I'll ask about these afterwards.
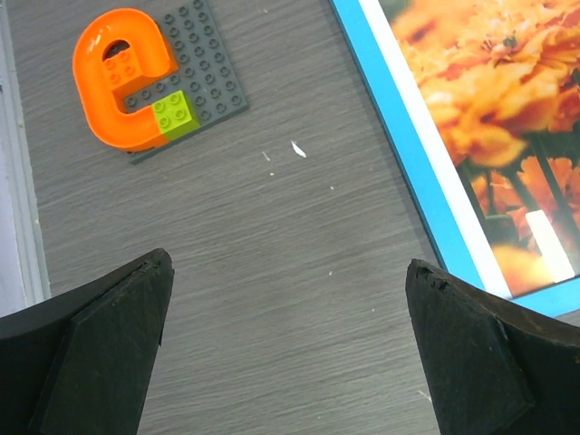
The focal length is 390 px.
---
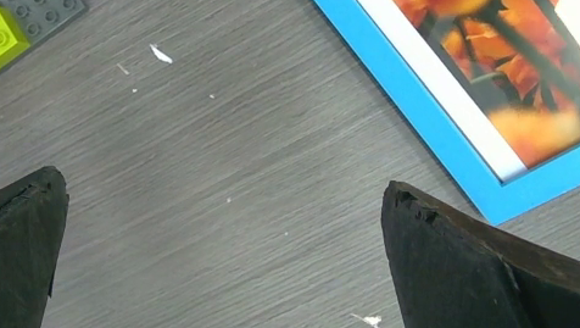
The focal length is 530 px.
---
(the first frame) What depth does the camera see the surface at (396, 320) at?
31.3 centimetres.
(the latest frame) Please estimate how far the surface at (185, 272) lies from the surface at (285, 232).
7.8 centimetres.
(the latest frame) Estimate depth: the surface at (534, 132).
35.0 centimetres.
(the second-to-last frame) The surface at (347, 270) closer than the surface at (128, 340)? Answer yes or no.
No.
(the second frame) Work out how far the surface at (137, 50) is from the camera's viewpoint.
36.0 centimetres.
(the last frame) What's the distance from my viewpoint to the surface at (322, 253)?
37.0 centimetres.
